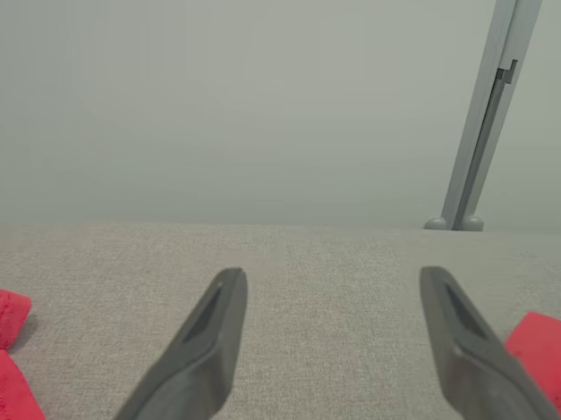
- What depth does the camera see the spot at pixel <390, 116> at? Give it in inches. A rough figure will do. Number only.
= 26
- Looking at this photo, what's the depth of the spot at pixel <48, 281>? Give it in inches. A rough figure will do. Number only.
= 13
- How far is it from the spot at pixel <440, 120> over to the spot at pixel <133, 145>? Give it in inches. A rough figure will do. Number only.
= 18
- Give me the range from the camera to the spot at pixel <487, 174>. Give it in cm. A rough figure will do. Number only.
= 71
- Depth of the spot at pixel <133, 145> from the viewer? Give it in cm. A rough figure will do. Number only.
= 67
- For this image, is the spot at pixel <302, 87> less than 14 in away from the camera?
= No.
